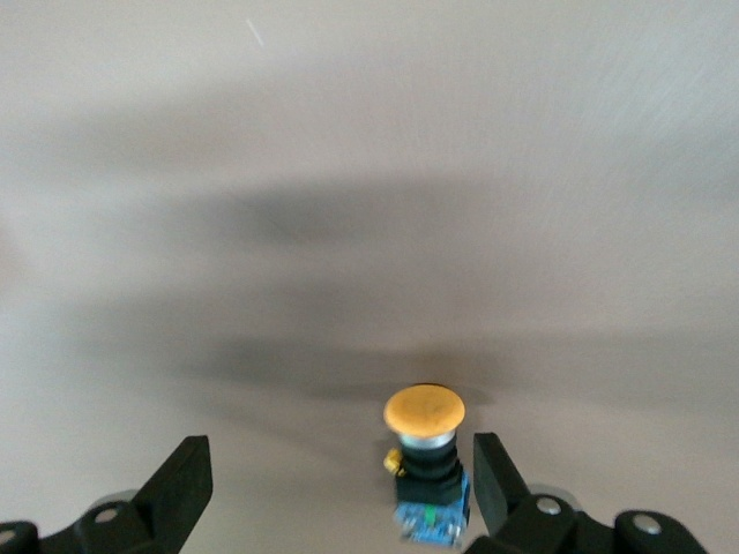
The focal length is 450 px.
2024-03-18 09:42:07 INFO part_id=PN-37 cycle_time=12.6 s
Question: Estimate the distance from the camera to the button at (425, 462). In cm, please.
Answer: 22.3 cm

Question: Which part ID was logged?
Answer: The logged part ID is PN-37.

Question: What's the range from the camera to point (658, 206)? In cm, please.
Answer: 18.9 cm

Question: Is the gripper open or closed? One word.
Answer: Open

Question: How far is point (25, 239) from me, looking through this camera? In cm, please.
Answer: 29.8 cm

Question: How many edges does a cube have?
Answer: Twelve edges

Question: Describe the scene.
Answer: A push button with a round yellow-orange top, a black middle and a blue base sits on a plain, shiny greyish surface. Two black gripper fingers reach in from the bottom corners, with the push button near the right one. Soft, blurry shadows and reflections spread across the surface.

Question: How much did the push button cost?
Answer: The photo gives no way to tell what it cost.

